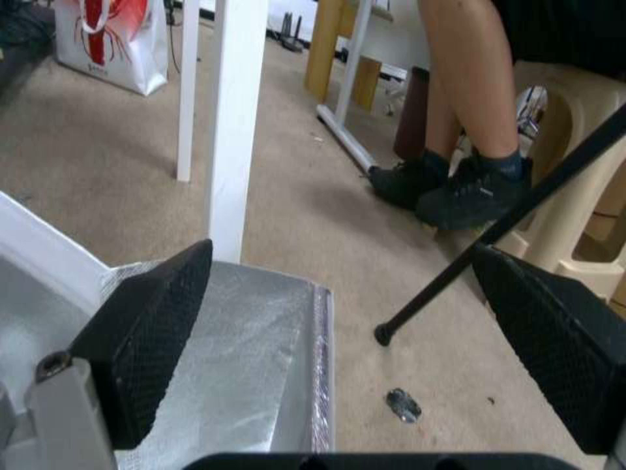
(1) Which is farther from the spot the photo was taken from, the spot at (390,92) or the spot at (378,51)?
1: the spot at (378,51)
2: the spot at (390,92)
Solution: 2
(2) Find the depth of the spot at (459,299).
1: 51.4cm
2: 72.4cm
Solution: 2
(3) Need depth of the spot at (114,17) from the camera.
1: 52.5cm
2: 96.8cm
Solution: 2
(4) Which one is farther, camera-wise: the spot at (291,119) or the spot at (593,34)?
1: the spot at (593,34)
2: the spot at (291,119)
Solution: 2
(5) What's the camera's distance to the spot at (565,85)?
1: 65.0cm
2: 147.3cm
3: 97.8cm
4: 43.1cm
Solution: 1
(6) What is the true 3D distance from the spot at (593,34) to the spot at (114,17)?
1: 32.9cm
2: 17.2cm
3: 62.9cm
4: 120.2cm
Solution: 4
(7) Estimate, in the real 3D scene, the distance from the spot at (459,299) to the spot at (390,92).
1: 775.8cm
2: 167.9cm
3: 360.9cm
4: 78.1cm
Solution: 2
